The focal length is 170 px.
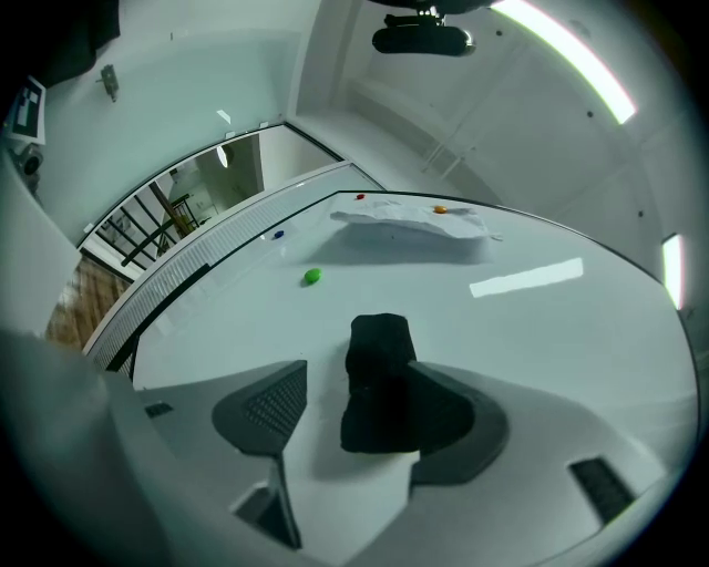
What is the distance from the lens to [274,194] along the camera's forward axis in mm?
749

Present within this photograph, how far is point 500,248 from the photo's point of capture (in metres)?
0.205

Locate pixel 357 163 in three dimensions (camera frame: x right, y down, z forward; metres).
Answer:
(0.015, -0.820, 1.004)

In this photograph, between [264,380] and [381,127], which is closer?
[264,380]

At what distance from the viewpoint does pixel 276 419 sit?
60 mm

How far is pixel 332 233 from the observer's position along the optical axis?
13.37 inches

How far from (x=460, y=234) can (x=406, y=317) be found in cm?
15.2

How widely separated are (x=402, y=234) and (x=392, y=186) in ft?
3.504

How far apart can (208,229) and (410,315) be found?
852 millimetres

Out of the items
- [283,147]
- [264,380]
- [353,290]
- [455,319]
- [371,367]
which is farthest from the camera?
[283,147]

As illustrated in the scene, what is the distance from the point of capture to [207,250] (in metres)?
0.540

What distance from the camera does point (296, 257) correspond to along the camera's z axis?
0.982 ft

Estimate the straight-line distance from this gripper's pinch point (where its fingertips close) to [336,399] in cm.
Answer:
4.6

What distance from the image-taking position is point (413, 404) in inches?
2.96

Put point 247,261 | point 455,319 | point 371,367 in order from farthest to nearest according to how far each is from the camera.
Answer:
point 247,261 > point 455,319 > point 371,367

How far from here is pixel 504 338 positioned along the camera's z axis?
120 mm

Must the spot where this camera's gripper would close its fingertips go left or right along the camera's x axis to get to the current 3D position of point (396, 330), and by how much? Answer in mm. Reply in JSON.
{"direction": "right", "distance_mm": 35}

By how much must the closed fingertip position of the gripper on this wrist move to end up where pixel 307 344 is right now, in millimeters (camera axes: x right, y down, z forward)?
(-43, 12, 58)

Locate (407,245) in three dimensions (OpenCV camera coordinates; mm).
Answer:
(83, -59, 255)

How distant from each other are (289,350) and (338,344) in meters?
0.054

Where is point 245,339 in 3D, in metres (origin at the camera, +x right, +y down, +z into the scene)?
(-0.139, 0.072, 0.183)

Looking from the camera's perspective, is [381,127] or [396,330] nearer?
[396,330]

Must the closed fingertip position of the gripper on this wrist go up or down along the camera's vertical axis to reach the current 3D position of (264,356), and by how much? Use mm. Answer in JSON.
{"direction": "down", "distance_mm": 28}

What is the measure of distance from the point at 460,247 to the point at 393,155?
1.305 meters

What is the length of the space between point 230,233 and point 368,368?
78.3cm

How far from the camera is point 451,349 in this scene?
0.130 metres

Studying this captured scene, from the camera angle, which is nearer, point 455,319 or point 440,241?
point 455,319
